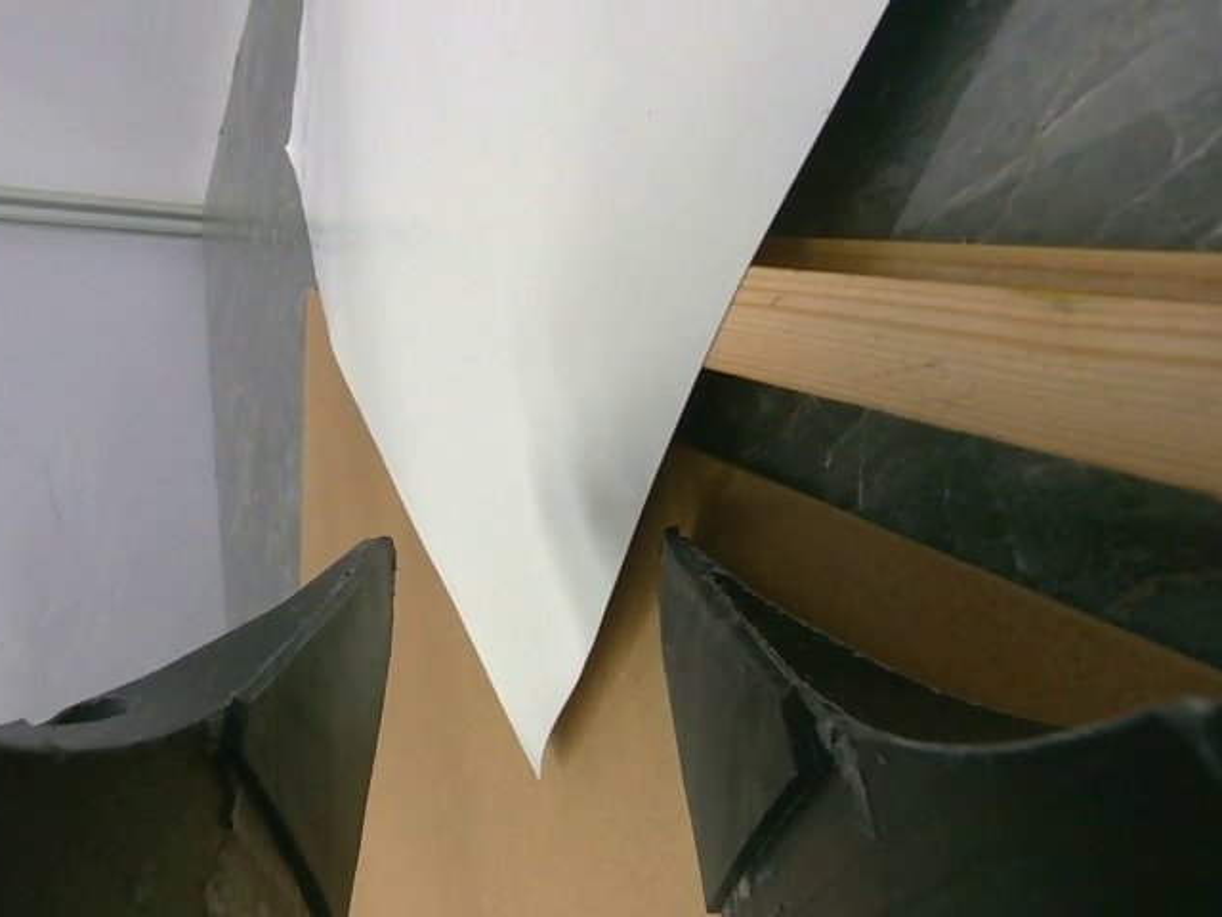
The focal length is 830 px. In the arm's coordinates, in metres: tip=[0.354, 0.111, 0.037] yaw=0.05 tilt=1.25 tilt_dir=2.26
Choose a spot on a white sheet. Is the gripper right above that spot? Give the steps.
White sheet: pixel (547, 148)
Where the gripper would land: (612, 547)
Gap right in the picture ~ -0.022 m
Gap up in the picture ~ 0.083 m
Picture right, in the arm's axes = (cos(yaw), sin(yaw)) = (cos(0.05), sin(0.05)) = (0.999, 0.050)
Picture up, in the arm's axes = (-sin(yaw), cos(yaw)) = (-0.050, 0.999)
Move = gap right * picture right + gap up * picture up = -0.022 * (0.999, 0.050) + 0.083 * (-0.050, 0.999) = (-0.026, 0.082) m
Goal = tip + move = (0.354, 0.111) + (-0.026, 0.082) = (0.328, 0.193) m
Distance to move = sqrt((-0.026)**2 + 0.082**2) = 0.086 m
Lined up (within 0.02 m)? 0.086 >= 0.02, so no
